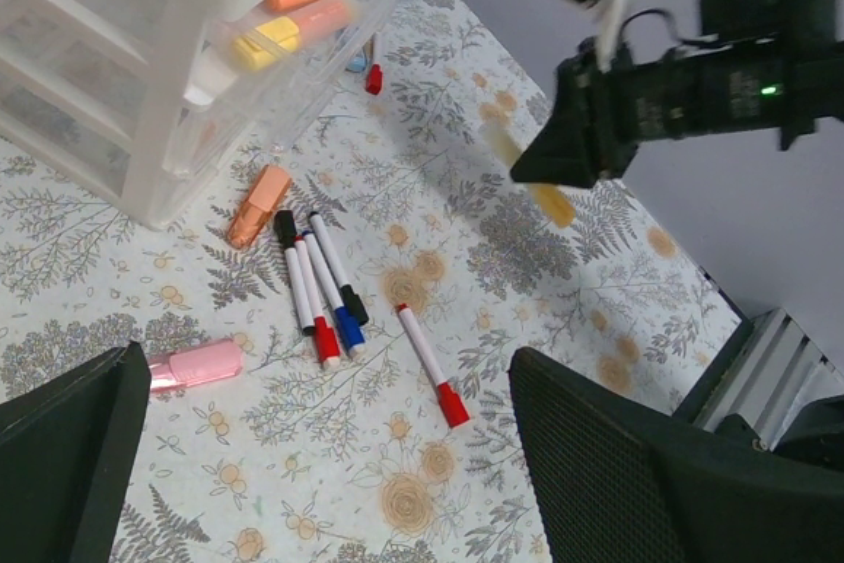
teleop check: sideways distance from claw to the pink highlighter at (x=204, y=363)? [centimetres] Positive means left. +8.3
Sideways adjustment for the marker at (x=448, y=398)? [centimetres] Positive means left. -9.0
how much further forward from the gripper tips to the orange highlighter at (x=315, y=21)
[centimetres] 29.9
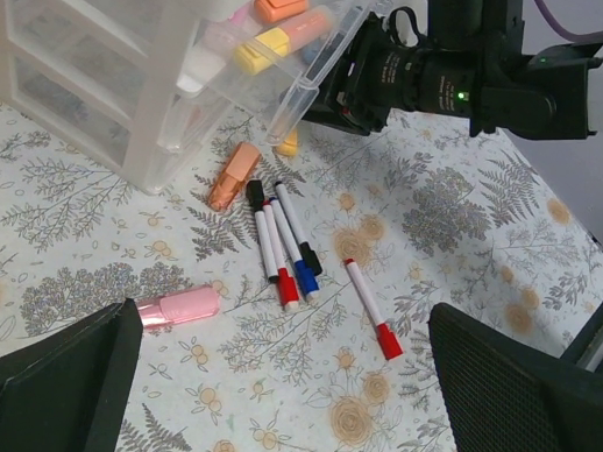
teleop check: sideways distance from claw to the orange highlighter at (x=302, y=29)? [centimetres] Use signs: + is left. -1.2
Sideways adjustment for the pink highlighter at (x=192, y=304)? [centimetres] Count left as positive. +7.6
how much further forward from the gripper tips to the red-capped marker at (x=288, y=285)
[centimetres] 18.1
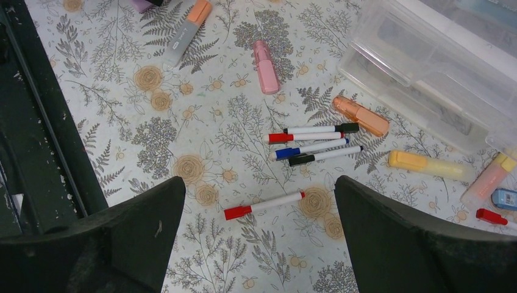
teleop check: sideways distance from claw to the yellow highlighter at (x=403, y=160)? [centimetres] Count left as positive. -19.1
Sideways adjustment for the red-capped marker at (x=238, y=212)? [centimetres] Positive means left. +2.8
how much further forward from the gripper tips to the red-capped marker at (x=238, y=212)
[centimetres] 6.9
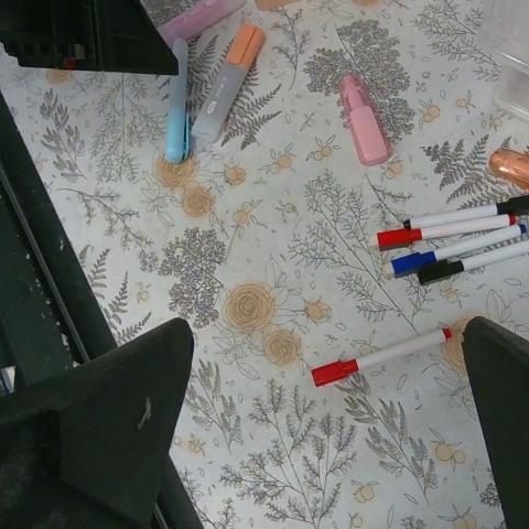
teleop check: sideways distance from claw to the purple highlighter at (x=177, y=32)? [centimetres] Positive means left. +14.1
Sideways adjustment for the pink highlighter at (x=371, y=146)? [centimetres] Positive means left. -3.5
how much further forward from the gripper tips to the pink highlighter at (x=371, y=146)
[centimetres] 24.2
